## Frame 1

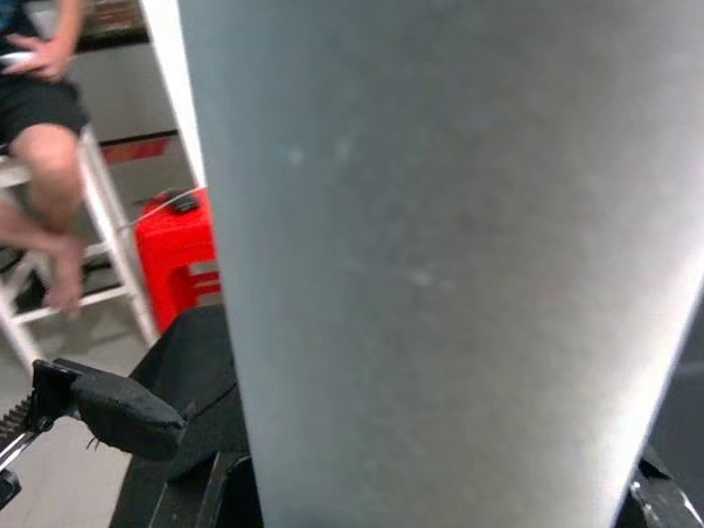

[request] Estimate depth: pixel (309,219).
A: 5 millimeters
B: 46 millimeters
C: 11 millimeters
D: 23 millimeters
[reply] B
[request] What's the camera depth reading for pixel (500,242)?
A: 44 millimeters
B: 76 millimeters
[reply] A
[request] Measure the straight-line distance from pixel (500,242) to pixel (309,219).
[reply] 18 millimeters
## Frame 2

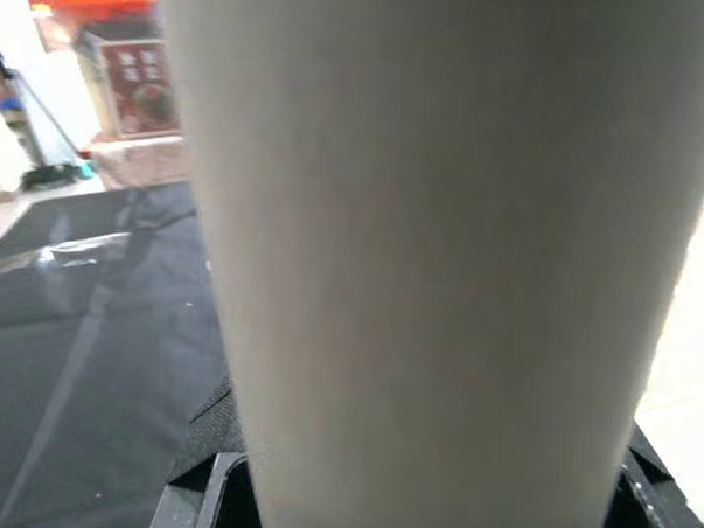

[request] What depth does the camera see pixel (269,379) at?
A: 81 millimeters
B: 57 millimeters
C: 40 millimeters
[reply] B
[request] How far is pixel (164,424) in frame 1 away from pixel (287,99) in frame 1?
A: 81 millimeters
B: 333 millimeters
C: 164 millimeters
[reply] C
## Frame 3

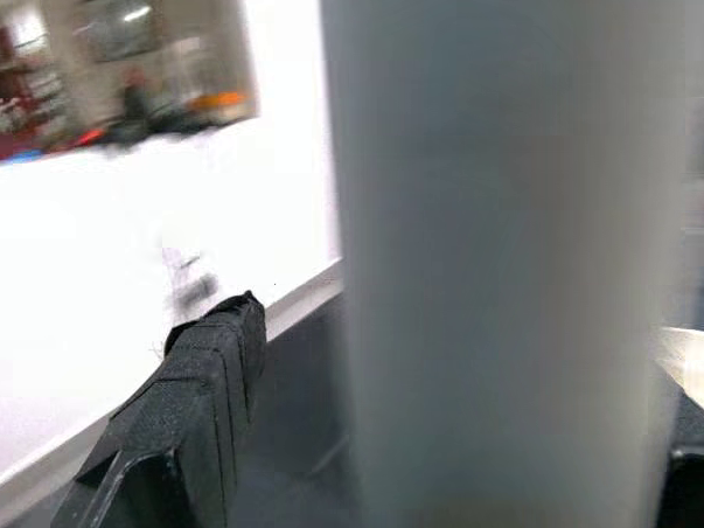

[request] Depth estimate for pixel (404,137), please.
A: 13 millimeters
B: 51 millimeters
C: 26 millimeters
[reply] B
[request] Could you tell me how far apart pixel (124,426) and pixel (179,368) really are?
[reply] 13 millimeters
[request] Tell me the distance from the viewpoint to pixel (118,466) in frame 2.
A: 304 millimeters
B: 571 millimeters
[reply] A
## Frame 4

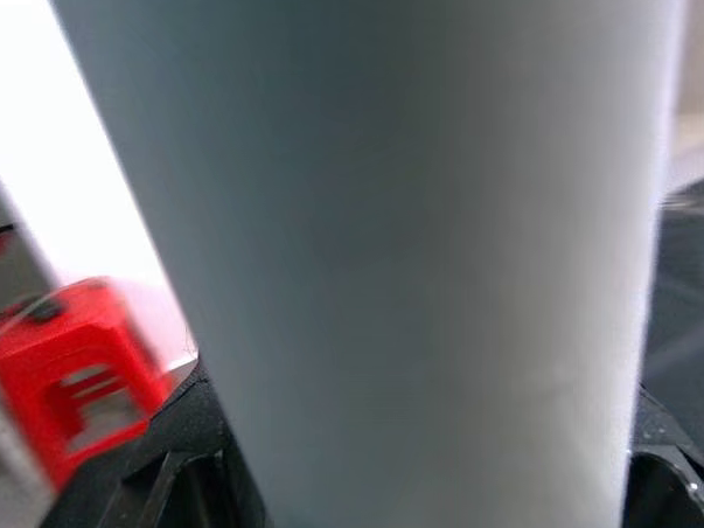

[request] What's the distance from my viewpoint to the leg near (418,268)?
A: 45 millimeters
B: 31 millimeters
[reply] A
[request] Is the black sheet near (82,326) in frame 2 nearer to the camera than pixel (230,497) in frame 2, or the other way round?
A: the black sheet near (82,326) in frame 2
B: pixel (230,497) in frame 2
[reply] B
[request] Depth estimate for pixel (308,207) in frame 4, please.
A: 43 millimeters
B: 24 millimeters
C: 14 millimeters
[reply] A
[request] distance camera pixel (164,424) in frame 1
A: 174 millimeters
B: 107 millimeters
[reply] A
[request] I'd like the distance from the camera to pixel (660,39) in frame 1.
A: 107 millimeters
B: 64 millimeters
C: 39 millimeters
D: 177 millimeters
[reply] C
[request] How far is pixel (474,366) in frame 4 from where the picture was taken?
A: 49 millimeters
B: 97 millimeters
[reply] A
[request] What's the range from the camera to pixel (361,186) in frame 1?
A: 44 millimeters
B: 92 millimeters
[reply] A
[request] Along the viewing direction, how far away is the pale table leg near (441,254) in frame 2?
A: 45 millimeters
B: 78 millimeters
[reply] A
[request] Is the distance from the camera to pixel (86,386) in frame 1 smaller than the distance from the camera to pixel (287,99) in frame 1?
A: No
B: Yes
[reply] A
